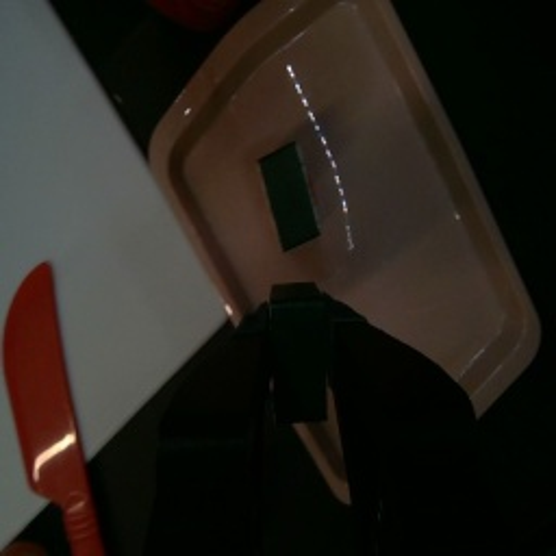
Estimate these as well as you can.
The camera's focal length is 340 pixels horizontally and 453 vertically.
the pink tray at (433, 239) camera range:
0.201 meters
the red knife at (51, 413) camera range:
0.211 meters
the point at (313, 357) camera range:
0.104 meters
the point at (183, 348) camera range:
0.207 meters
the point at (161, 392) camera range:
0.210 meters
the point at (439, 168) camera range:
0.196 meters
